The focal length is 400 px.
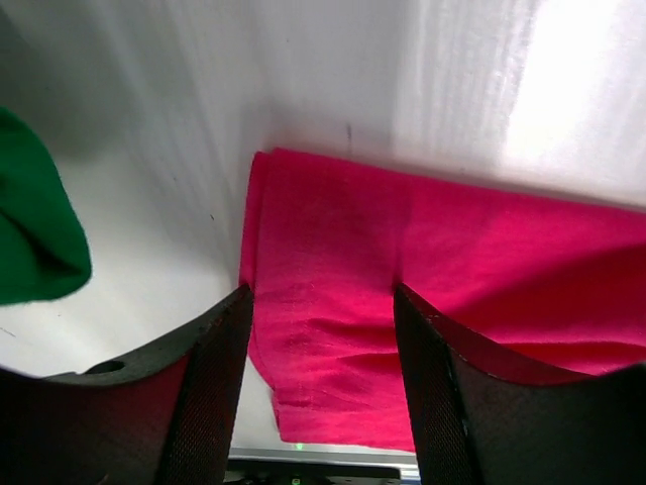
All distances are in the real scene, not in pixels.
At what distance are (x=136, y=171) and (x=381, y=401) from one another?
0.546ft

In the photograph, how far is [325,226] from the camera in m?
0.127

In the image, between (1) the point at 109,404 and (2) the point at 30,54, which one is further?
(2) the point at 30,54

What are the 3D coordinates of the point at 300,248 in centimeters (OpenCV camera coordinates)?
(-0.9, 0.1, 13.4)

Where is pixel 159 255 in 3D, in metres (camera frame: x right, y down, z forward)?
(-0.065, 0.004, 0.153)

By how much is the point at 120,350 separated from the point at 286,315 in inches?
4.56

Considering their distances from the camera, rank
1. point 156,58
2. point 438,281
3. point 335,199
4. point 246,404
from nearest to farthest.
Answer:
point 156,58, point 335,199, point 438,281, point 246,404

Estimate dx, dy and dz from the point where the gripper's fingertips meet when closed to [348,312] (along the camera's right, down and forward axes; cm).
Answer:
(1.1, 1.0, 1.4)

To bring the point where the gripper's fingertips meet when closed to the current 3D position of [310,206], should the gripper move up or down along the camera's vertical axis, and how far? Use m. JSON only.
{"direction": "up", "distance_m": 0.029}

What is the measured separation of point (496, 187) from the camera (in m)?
0.118

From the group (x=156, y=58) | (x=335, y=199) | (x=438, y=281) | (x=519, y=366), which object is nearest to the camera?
(x=519, y=366)

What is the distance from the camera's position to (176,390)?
7.5 cm

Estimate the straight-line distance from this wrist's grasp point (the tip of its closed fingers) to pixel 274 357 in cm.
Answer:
6.0

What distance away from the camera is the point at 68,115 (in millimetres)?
108

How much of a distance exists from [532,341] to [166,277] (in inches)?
5.79

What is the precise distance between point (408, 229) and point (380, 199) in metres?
0.016

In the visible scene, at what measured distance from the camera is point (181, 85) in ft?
0.328

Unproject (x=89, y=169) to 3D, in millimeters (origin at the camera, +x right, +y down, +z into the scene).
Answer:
(-74, -24, 122)

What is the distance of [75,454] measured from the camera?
0.051 metres

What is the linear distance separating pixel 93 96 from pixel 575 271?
158 millimetres

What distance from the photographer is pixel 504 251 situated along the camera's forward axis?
131 mm

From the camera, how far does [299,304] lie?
15.8 centimetres

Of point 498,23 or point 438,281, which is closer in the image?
point 498,23

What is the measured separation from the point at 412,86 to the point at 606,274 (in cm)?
9.3

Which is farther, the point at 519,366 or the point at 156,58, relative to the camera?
the point at 156,58

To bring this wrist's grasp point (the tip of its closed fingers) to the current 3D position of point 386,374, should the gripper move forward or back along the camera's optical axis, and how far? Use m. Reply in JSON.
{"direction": "forward", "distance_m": 0.039}

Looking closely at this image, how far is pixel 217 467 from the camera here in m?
0.102
